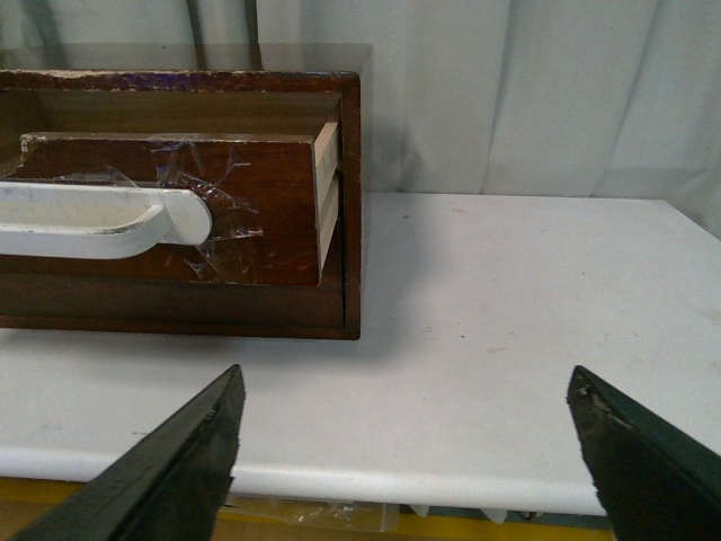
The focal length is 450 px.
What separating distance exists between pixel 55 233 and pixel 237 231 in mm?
79

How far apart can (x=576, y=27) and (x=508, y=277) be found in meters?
0.32

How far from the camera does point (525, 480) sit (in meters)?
0.28

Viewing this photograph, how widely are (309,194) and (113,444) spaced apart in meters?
0.22

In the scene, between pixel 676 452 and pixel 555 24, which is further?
pixel 555 24

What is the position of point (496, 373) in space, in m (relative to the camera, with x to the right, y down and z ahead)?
(0.108, 0.078, 0.358)

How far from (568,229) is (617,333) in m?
0.21

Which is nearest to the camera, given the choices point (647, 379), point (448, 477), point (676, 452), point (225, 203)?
point (676, 452)

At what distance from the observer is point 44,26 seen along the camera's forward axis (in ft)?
1.85

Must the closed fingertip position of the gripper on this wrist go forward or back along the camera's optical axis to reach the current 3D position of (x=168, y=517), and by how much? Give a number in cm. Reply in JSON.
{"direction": "back", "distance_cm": 2.9}

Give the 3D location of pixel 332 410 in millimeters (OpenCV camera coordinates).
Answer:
(-20, 97, 323)

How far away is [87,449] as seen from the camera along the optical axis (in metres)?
0.29

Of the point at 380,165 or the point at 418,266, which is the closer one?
the point at 418,266

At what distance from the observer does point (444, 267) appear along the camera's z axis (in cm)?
50.4

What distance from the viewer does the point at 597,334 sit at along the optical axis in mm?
403

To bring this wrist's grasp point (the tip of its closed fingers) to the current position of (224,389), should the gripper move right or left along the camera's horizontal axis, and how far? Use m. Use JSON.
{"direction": "left", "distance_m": 0.035}

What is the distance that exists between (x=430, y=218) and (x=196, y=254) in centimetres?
42.1

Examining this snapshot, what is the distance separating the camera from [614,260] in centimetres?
51.8

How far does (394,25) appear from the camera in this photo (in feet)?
1.78

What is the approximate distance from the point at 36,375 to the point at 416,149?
0.51 meters

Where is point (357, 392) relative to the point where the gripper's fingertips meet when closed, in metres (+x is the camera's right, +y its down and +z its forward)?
(-0.010, 0.066, 0.238)

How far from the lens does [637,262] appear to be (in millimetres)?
515

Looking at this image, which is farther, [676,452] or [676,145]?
[676,145]

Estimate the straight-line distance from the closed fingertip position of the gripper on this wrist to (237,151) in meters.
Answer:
0.15

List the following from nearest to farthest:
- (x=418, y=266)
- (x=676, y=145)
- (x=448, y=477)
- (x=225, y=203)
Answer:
1. (x=225, y=203)
2. (x=448, y=477)
3. (x=418, y=266)
4. (x=676, y=145)

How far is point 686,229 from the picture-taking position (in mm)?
583

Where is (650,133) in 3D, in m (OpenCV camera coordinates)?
(0.394, -0.194, 0.605)
